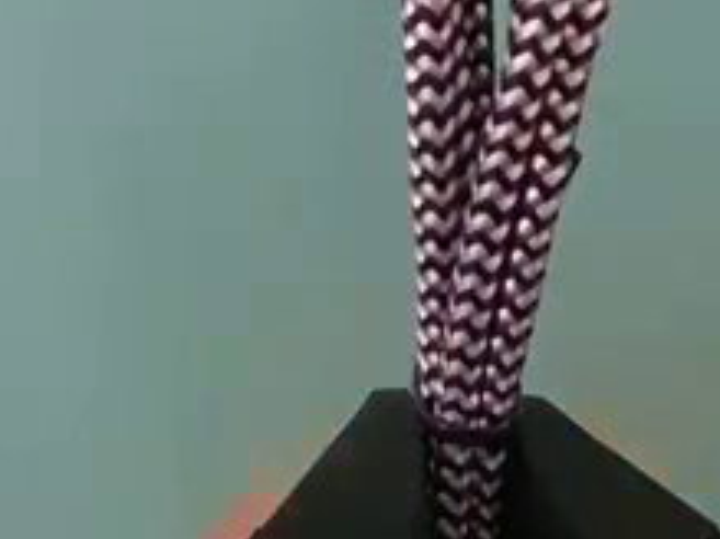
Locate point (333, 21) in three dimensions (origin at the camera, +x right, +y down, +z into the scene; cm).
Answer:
(-0.7, -6.3, 26.9)

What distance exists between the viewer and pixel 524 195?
8.3cm

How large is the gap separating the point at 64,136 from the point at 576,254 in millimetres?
134

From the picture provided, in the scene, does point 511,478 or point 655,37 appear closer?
point 511,478

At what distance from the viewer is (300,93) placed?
0.270m

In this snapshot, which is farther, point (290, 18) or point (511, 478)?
point (290, 18)

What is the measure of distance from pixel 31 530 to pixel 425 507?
0.214 m

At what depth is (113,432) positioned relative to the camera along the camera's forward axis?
0.890ft

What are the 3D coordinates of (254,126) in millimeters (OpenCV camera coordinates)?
(-27, -36, 269)

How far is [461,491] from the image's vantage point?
0.093 meters

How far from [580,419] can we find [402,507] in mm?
213

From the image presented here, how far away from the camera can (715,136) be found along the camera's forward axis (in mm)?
280

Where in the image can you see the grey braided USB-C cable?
(547, 37)

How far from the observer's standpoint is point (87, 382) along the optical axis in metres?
0.270

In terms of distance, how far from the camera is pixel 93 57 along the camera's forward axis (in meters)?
0.265

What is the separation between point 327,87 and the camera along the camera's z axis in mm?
270
